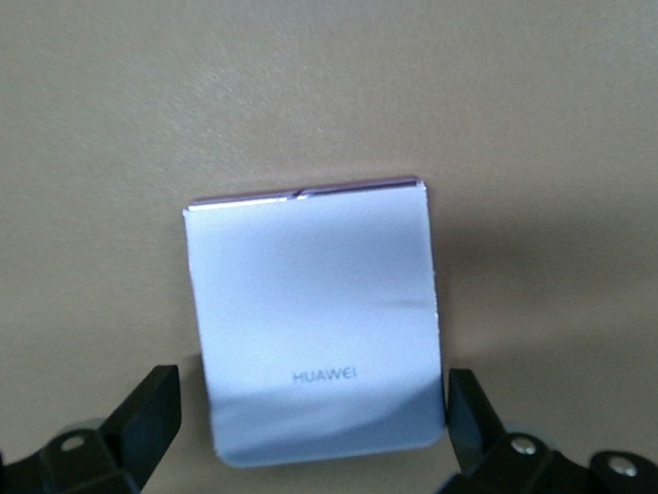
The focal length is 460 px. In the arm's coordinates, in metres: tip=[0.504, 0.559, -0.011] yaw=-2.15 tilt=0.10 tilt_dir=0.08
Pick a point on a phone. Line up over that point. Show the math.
Phone: pixel (313, 320)
Spot straight below the gripper: (318, 380)
Offset right in the picture ≈ 0.001 m
Offset up in the picture ≈ 0.028 m
Picture right, in the arm's axes = (cos(yaw), sin(yaw)) = (cos(-2.15), sin(-2.15)) = (-0.547, -0.837)
Picture up, in the arm's axes = (-sin(yaw), cos(yaw)) = (0.837, -0.547)
Move = offset right · picture right + offset up · picture up = 0.001 · (-0.547, -0.837) + 0.028 · (0.837, -0.547) = (0.023, -0.016) m
New position = tip + move = (0.504, 0.559) + (0.023, -0.016) = (0.527, 0.543) m
Length of the move = √(0.023² + (-0.016)²) = 0.028 m
Lined up before the move (within 0.02 m)? 0.028 ≥ 0.02, so no
